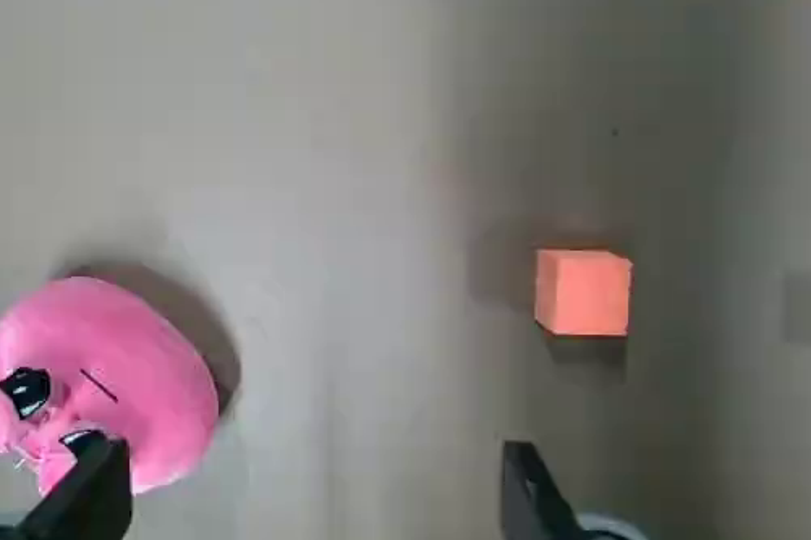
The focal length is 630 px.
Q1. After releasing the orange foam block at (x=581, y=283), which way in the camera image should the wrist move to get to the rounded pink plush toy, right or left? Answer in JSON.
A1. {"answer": "left"}

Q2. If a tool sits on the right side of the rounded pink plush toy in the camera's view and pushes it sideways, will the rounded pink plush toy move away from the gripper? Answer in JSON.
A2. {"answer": "yes"}

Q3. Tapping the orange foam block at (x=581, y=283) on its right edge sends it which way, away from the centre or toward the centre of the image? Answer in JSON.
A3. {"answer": "toward the centre"}

